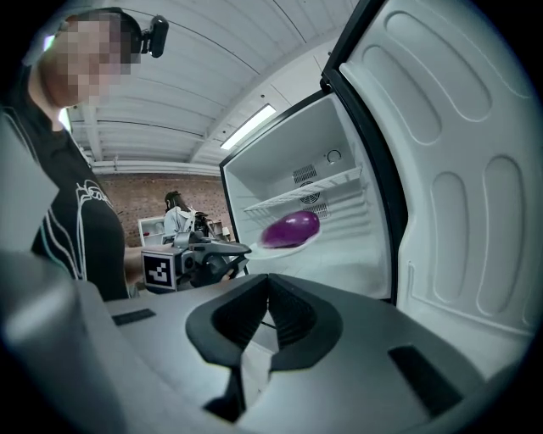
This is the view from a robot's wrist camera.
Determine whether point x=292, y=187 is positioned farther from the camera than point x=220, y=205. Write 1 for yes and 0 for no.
0

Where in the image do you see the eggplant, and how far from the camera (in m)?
x=291, y=229, 0.19m

